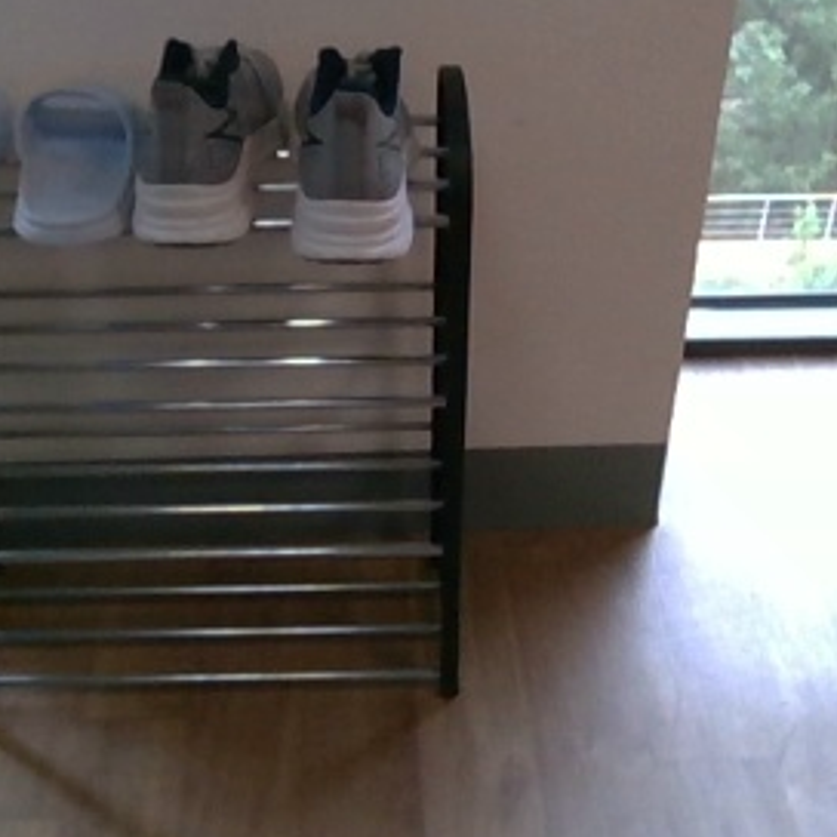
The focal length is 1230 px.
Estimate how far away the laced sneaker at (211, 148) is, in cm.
90.8
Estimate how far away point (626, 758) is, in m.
1.045
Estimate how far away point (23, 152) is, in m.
0.945
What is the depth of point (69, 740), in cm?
104.3
